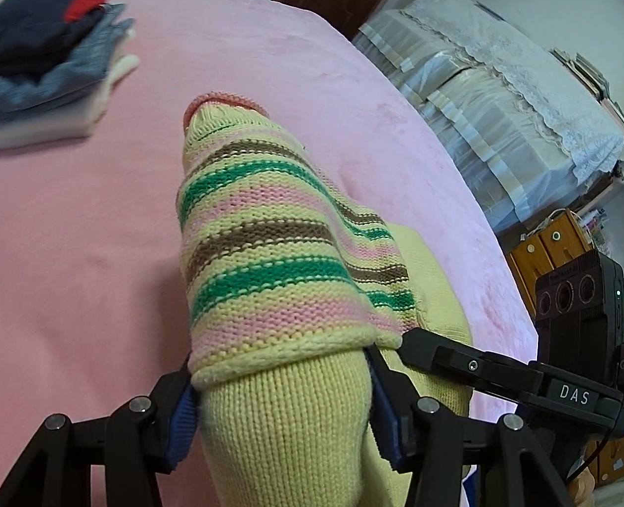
Does the pink bed @ column 34, row 231 lie farther from the camera than the folded yellow knit sweater @ column 277, row 251? Answer: yep
Has the spot at pixel column 357, row 414 got more than 17 cm of space between it and the camera? Answer: nope
farther from camera: the spot at pixel column 439, row 238 than the spot at pixel column 79, row 325? Answer: yep
